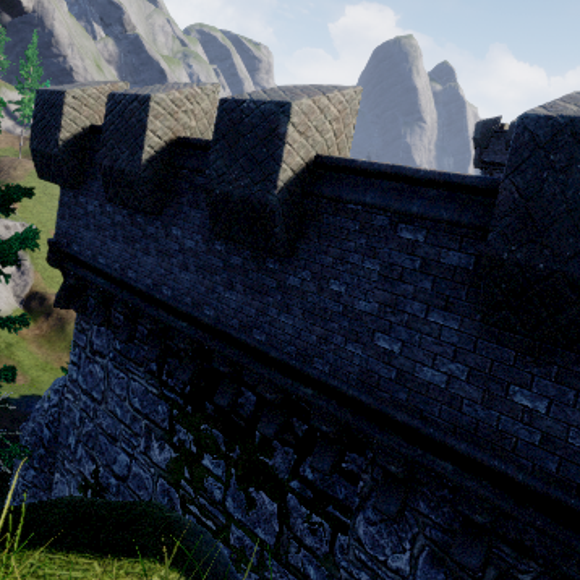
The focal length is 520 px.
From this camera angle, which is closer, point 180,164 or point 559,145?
point 559,145

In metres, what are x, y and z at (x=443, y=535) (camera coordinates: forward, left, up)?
(5.69, -1.68, -2.64)

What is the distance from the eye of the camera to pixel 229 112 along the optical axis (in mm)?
6506

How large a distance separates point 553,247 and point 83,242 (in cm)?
888

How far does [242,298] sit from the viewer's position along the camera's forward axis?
7.16 meters

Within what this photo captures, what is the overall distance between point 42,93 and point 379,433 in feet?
30.4

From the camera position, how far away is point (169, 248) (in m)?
8.35

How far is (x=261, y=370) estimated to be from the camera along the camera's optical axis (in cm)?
702

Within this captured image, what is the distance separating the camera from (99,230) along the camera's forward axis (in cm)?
991

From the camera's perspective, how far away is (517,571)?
513 centimetres

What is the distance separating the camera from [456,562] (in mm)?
5587

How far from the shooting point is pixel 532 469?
178 inches

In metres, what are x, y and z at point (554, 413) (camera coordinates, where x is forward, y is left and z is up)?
(4.37, -2.29, -1.05)

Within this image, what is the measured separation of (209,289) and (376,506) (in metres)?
3.67

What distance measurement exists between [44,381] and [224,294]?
40.2m

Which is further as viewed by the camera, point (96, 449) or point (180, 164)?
point (96, 449)

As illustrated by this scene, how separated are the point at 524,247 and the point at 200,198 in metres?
5.06

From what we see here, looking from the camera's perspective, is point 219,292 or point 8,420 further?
point 8,420

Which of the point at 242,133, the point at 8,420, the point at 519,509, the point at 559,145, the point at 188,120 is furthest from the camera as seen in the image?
the point at 8,420

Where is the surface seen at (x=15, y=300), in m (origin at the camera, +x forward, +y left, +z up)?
(52.87, 26.62, -0.81)

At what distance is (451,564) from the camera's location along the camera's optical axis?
222 inches

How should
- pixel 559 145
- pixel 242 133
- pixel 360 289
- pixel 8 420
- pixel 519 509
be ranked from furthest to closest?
1. pixel 8 420
2. pixel 242 133
3. pixel 360 289
4. pixel 519 509
5. pixel 559 145

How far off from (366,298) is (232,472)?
156 inches
